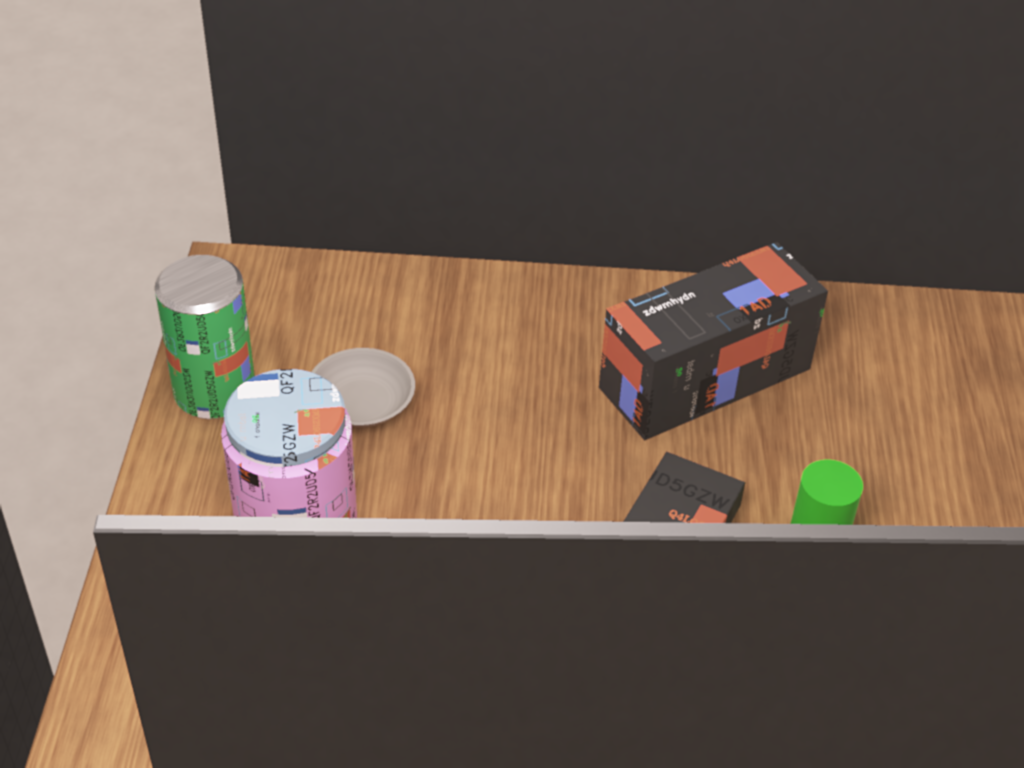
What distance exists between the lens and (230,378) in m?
1.230

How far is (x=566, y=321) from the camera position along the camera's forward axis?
1.350 meters

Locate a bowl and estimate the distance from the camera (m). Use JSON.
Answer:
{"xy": [369, 384], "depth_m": 1.285}

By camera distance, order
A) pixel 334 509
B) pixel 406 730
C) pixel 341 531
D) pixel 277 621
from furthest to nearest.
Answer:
1. pixel 334 509
2. pixel 406 730
3. pixel 277 621
4. pixel 341 531

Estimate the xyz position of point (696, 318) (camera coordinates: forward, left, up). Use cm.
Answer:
(122.6, -14.3, 5.1)

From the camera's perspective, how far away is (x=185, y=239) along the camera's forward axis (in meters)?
2.827

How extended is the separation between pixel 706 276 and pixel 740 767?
2.102ft

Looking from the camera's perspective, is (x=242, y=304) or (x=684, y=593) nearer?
(x=684, y=593)

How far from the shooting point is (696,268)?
5.291ft

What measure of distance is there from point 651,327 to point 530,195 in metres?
0.381

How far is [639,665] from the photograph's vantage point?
0.619 meters

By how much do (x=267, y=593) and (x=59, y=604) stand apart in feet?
5.845

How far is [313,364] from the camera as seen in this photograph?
130.5 centimetres

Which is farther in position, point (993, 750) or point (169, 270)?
point (169, 270)

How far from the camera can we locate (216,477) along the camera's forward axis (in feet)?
3.990

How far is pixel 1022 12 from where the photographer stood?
1.380m

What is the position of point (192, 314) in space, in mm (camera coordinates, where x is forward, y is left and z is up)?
(1173, 237, 52)

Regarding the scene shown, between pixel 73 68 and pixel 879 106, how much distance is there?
2.150 m

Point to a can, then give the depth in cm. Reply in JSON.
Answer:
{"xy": [204, 332], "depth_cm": 118.7}
